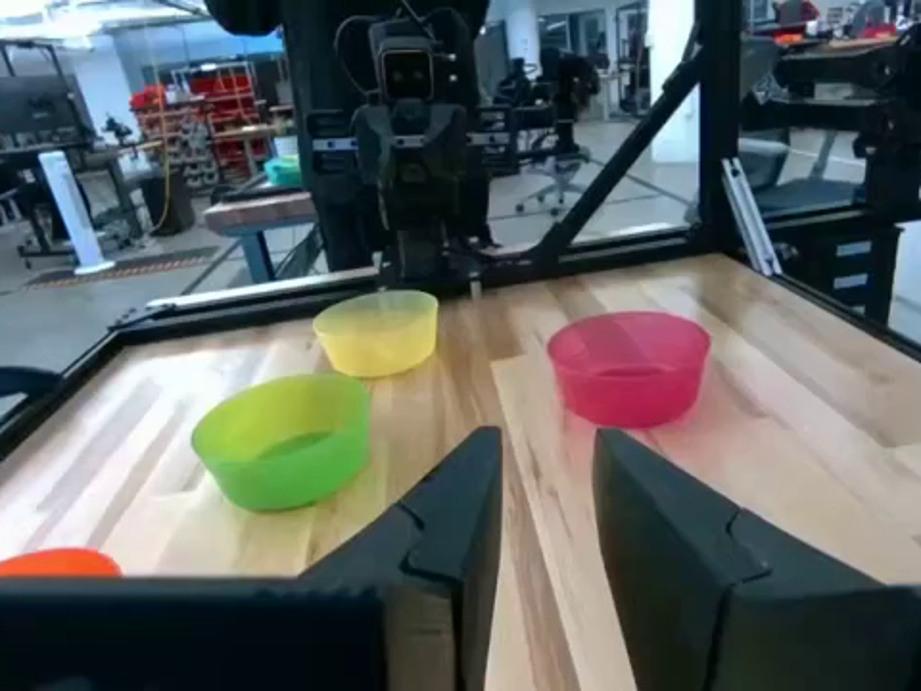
Q1. From the jaws, how far left or right is the red bowl at (626,356)? [centimetres] Tell me briefly.
A1. Should be 9.3 centimeters to the right.

Q2. Can you tell me the distance from the gripper's fingers to the green bowl at (298,461)? [centimetres] Tell me briefly.
A2. roughly 30.6 centimeters

Q3. I need the approach-axis distance from the fingertips to the red bowl at (626,356). [centimetres] Tell me briefly.
A3. About 38.9 centimeters, forward only.

